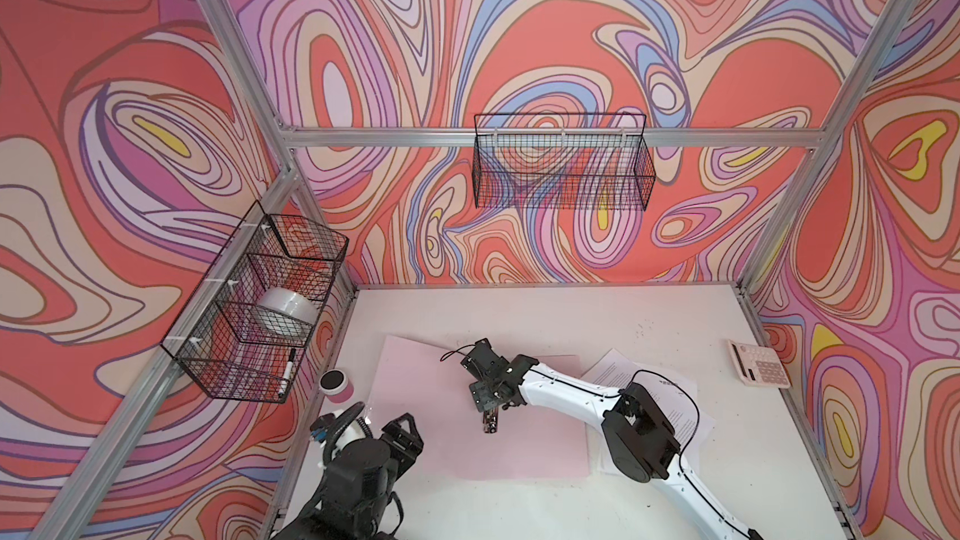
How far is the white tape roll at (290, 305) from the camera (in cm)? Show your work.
Opposite edges: (260, 295), (320, 315)
Actual span ≈ 11.4 cm
Span in pixels = √((320 − 260)² + (315 − 295)²) = 63 px
Focal length ≈ 410 px
Distance = focal length × actual span / span in pixels = 410 × 11.4 / 63 = 74.2 cm
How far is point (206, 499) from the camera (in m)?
0.709
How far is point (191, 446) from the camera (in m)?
0.684
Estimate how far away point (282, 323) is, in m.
0.724
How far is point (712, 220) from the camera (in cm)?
112.8
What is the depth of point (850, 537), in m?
0.815
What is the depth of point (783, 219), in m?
1.093
